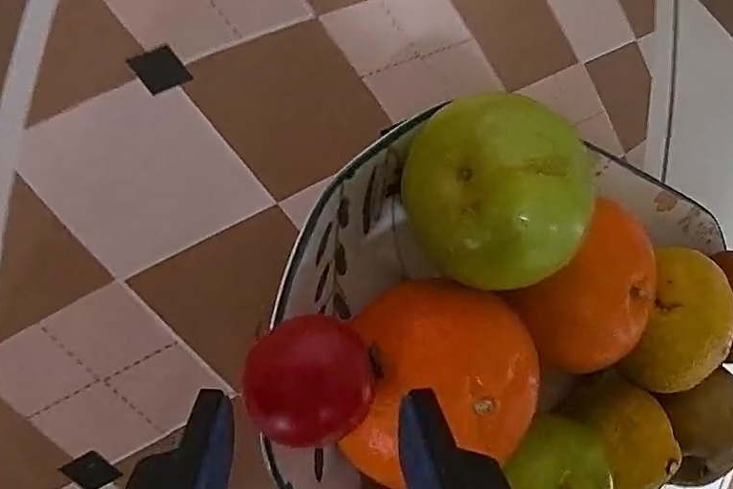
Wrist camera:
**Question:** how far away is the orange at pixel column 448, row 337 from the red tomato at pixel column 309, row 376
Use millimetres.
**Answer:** The vector from the red tomato at pixel column 309, row 376 to the orange at pixel column 448, row 337 has a length of 39 mm.

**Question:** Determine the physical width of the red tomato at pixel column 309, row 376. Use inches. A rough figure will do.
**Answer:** For the red tomato at pixel column 309, row 376, the width is 1 in.

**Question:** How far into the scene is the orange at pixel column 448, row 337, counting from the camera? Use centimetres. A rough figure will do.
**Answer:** The orange at pixel column 448, row 337 sits 14 cm from the camera.

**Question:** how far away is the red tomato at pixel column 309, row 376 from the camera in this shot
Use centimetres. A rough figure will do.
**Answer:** Measured from the camera, the red tomato at pixel column 309, row 376 is 12 cm away.

